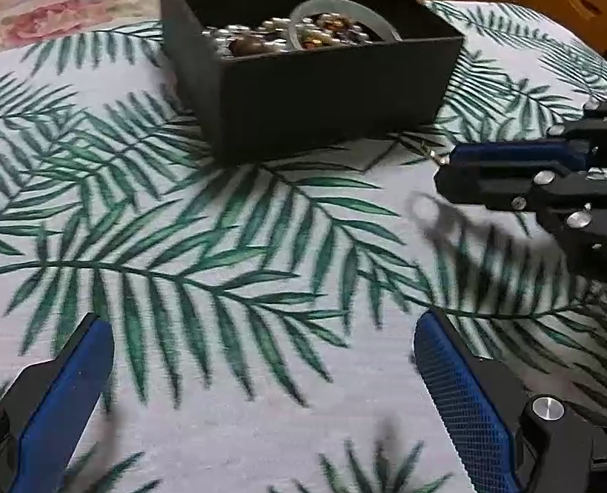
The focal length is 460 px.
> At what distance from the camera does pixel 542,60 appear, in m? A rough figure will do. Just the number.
0.33
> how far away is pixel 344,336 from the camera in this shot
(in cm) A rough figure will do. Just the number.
16
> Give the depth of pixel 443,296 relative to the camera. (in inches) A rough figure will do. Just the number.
7
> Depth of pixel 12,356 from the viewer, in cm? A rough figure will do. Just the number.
13
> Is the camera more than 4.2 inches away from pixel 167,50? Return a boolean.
true
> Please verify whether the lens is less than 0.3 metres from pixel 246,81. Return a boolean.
true
